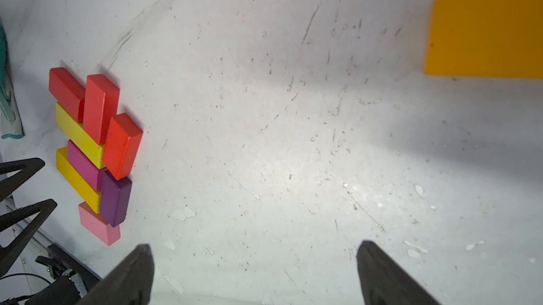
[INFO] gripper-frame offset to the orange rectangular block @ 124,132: left: 4.7 in, down: 1.0 in and forward: 5.2 in
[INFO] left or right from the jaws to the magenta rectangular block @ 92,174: left
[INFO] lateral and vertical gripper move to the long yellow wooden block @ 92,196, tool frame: left: 7.4 in and down: 4.6 in
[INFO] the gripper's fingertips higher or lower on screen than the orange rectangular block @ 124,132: lower
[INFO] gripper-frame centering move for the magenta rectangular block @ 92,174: left: 7.0 in and down: 3.4 in
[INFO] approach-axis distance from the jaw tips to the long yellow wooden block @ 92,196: 6.0 in
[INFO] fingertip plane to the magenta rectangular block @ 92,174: 6.0 in
